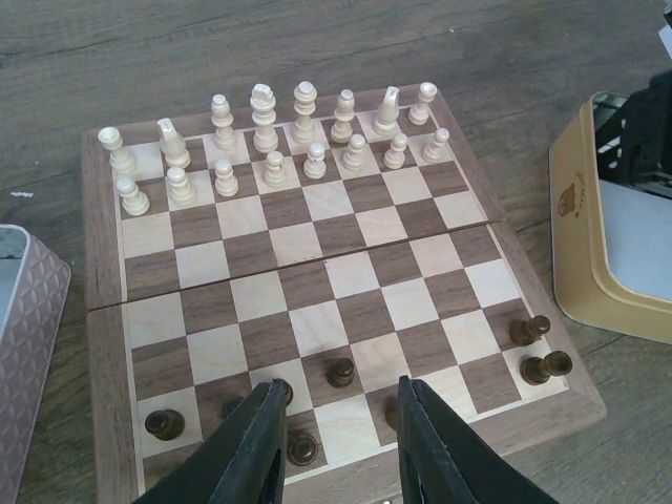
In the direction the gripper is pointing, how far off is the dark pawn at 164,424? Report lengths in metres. 0.072 m.
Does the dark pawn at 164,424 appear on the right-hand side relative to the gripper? No.
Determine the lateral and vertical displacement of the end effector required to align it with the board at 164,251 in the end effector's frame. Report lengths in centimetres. 11.4 cm left and 3.7 cm down.
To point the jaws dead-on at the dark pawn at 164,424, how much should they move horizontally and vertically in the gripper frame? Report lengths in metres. 0.085 m left and 0.085 m down.
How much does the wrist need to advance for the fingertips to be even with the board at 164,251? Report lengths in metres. 0.168 m.
